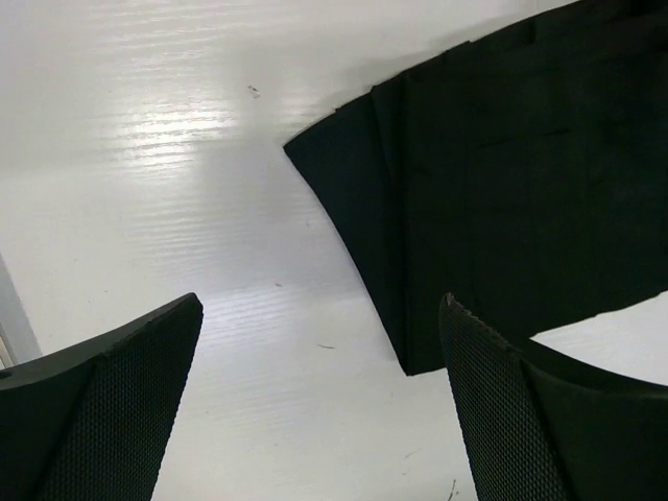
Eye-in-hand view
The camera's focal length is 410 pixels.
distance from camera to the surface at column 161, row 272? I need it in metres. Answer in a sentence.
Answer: Relative to the camera, the surface at column 161, row 272 sits at a depth of 0.247 m.
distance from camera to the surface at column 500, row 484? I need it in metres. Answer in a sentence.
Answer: Relative to the camera, the surface at column 500, row 484 sits at a depth of 0.092 m.
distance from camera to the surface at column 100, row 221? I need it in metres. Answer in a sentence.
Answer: Relative to the camera, the surface at column 100, row 221 sits at a depth of 0.231 m.
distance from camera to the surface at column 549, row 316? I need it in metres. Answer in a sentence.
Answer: Relative to the camera, the surface at column 549, row 316 sits at a depth of 0.295 m.
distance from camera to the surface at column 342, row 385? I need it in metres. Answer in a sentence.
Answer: Relative to the camera, the surface at column 342, row 385 sits at a depth of 0.296 m.
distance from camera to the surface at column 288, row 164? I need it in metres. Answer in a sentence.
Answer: Relative to the camera, the surface at column 288, row 164 sits at a depth of 0.239 m.
